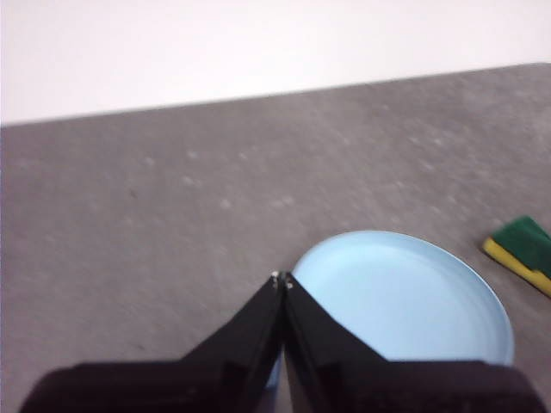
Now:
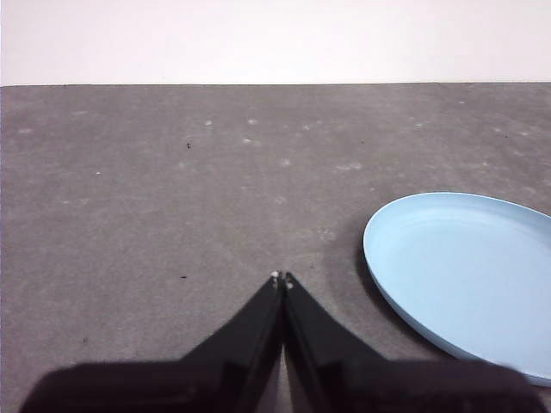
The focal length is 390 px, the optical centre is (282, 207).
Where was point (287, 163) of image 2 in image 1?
[227, 204]
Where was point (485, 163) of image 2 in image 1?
[399, 183]
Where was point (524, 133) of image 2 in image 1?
[437, 141]
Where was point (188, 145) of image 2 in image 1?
[132, 193]
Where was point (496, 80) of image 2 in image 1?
[419, 75]
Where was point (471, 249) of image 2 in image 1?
[378, 285]
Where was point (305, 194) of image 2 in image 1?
[243, 240]
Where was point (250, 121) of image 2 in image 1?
[190, 154]
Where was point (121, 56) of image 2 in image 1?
[54, 91]
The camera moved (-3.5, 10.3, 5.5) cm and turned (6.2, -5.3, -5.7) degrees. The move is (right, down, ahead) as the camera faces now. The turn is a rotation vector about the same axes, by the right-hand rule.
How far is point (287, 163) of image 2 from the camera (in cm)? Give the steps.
Same point in image 1: (227, 204)
Lens distortion: small
Without the rotation = (227, 204) rotated by (-6.2, 5.3, 5.7) degrees = (262, 242)
Shift in y = 242 - 163 = 79 px
Pixels from centre = 242 - 207 = 35 px
Depth = (focal length * move down - pixels from centre * move ahead) / shift = (390 * 10.3 - 35 * 5.5) / 79 = (4017 - 192.5) / 79 = 3824.5 / 79 = 48.4 cm
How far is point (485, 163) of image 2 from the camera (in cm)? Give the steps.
Same point in image 1: (399, 183)
Lens distortion: small
Without the rotation = (399, 183) rotated by (-6.2, 5.3, 5.7) degrees = (439, 239)
Shift in y = 239 - 163 = 76 px
Pixels from centre = 239 - 207 = 32 px
Depth = (focal length * move down - pixels from centre * move ahead) / shift = (390 * 10.3 - 32 * 5.5) / 76 = (4017 - 176) / 76 = 3841 / 76 = 50.5 cm
